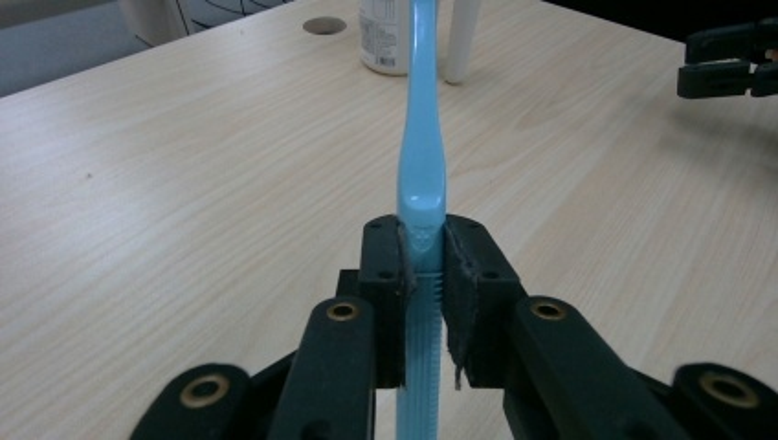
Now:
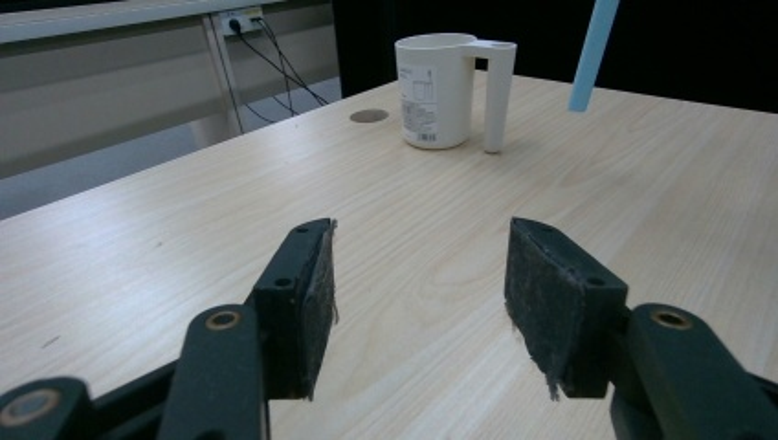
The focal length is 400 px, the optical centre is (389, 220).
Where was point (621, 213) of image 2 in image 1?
[570, 162]
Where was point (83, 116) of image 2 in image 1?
out of view
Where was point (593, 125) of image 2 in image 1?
[559, 57]
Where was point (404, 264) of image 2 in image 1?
[354, 210]
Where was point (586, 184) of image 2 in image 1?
[542, 127]
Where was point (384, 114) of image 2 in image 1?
[341, 25]
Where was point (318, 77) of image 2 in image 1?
out of view
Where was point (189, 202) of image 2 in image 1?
[121, 125]
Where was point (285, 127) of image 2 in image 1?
[230, 33]
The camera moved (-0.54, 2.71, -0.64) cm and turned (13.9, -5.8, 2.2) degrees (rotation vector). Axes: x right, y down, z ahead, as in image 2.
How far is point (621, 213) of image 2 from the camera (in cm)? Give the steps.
Match in image 1: (570, 162)
Lens distortion: small
Corrected for the turn = (570, 162) rotated by (-13.9, 5.8, -2.2) degrees = (619, 251)
Shift in y = 251 − 213 = 38 px
Pixels from centre = 251 − 220 = 31 px
Depth = (focal length × move down − pixels from centre × move ahead) / shift = (400 × 2.71 − 31 × (-0.64)) / 38 = (1084 − (-19.84)) / 38 = 1103.84 / 38 = 29.0 cm
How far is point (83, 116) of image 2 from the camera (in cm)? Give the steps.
Match in image 1: out of view, so can't triangulate
Depth by eye ≈ 121.0 cm
